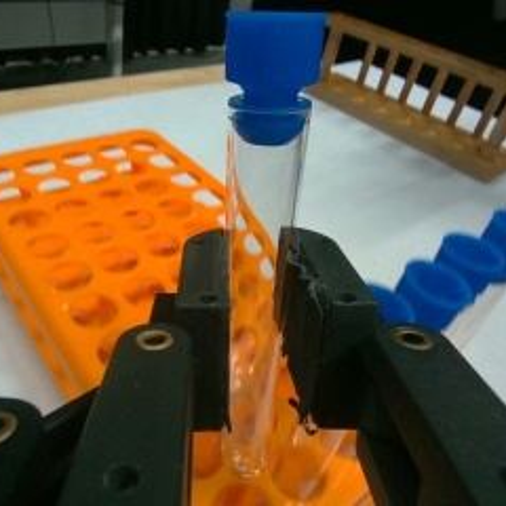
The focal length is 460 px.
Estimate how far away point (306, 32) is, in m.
0.07
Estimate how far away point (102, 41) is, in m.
1.81
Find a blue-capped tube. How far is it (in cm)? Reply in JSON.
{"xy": [273, 39], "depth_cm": 6.7}
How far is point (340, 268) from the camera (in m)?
0.09
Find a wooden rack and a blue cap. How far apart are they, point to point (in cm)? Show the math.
Wooden rack: at (469, 150), depth ≈ 44.4 cm
Blue cap: at (435, 289), depth ≈ 11.2 cm
Offset in the image plane ≈ 22.4 cm
Depth offset = 44.4 - 11.2 = 33.2 cm
Distance = √(offset in the image plane² + depth offset²) = √(22.4² + 33.2²) = 40.0 cm
